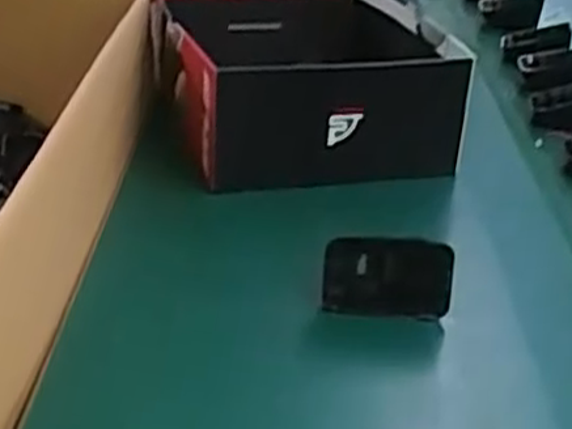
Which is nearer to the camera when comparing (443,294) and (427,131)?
(443,294)

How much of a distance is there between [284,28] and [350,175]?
0.212 m

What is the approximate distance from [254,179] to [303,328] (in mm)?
189

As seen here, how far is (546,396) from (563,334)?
0.188 feet

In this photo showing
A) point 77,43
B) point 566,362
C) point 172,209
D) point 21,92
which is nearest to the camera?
point 566,362

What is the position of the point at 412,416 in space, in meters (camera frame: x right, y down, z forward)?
(0.061, 0.098, 0.449)

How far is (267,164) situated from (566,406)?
0.917ft

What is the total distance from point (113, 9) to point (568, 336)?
1.422ft

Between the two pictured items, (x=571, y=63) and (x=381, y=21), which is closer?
(x=381, y=21)

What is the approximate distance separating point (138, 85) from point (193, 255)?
16.7 centimetres

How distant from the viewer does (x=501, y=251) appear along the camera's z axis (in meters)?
0.580

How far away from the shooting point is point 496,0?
1114 mm

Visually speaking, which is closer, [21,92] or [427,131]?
[427,131]

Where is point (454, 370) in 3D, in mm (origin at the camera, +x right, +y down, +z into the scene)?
(88, 81, 485)

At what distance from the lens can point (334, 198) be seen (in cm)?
63.6

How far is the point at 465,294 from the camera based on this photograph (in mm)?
538

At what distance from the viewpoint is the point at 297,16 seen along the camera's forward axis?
0.821 metres

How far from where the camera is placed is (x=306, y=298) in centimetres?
51.4

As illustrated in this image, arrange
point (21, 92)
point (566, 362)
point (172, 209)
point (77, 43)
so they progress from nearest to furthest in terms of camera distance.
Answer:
point (566, 362) → point (172, 209) → point (77, 43) → point (21, 92)

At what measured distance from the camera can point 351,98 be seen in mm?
630

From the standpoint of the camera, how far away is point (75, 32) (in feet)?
2.514

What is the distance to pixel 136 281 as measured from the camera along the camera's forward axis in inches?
21.95

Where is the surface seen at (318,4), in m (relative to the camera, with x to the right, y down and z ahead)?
(0.029, -0.187, 0.823)
